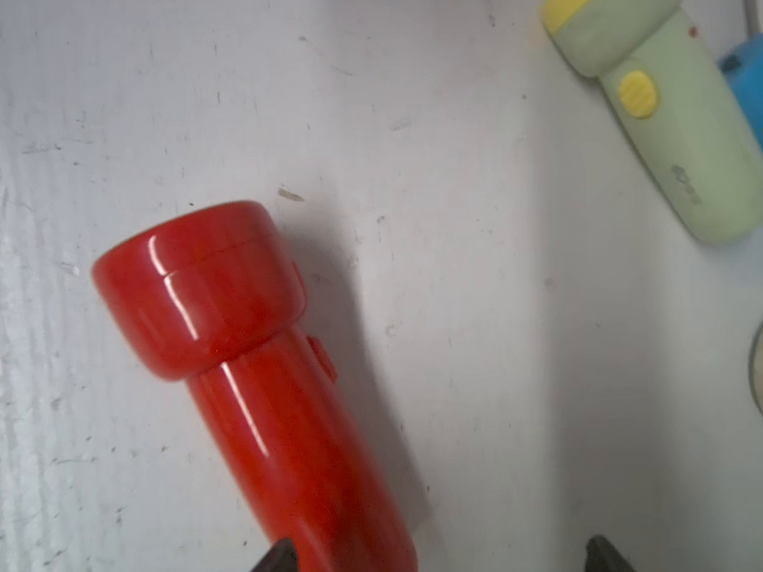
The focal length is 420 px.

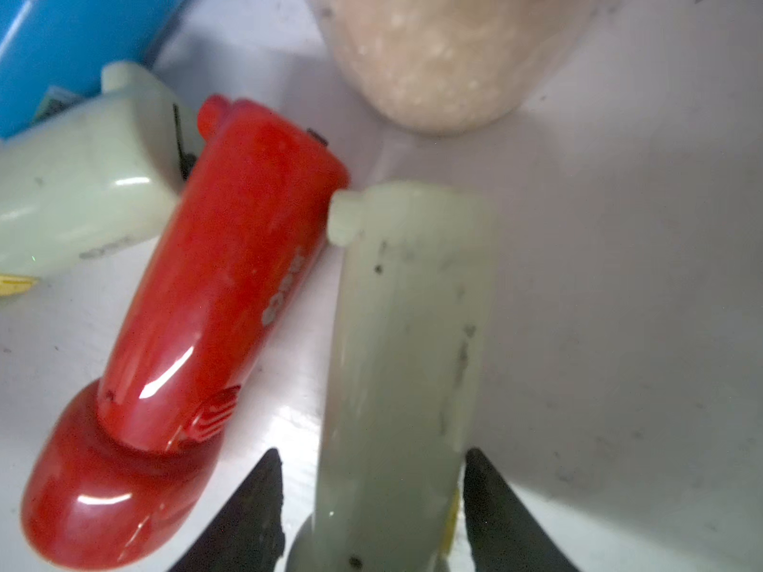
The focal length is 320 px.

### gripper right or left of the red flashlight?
Right.

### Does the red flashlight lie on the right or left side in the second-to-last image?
Left.

